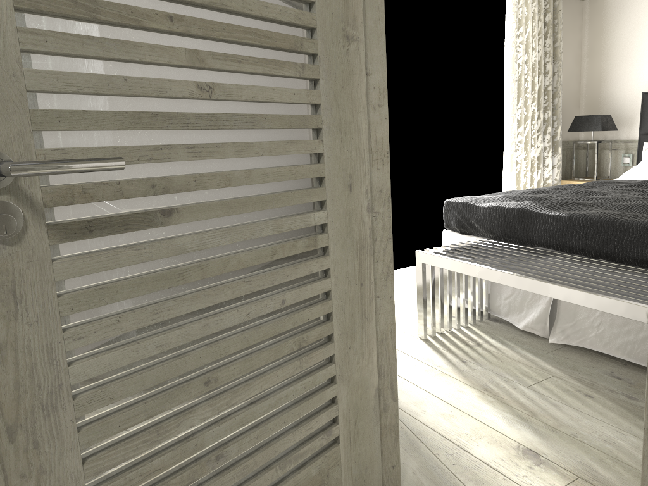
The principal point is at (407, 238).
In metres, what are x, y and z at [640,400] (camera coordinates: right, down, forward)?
(1.10, 0.76, 2.61)

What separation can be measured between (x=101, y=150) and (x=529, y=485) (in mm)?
1760

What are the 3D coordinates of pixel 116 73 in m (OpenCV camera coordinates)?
(-0.56, -0.32, 1.06)

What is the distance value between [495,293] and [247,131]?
2.66 metres

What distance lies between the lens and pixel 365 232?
1719 mm

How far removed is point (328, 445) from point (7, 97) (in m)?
1.23

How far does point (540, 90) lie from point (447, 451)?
14.7ft

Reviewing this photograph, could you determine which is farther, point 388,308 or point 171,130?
point 388,308

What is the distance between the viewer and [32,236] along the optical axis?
94 cm

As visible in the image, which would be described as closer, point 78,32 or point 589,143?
point 78,32

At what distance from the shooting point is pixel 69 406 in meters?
1.02

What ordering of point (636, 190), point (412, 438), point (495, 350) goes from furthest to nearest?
point (636, 190)
point (495, 350)
point (412, 438)

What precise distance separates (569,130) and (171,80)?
5.45 m

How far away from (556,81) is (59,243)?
18.6 feet

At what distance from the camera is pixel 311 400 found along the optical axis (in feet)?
5.15

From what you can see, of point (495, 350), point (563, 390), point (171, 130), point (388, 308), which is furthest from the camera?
point (495, 350)

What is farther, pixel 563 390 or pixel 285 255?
pixel 563 390

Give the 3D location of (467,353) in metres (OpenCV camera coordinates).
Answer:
(0.36, 0.67, 3.22)

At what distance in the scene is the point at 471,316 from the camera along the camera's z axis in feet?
12.2

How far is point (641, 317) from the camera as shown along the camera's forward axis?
7.31ft

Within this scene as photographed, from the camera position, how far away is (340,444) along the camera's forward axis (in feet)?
5.57

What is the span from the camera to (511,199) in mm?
3981

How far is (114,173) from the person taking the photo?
107 cm
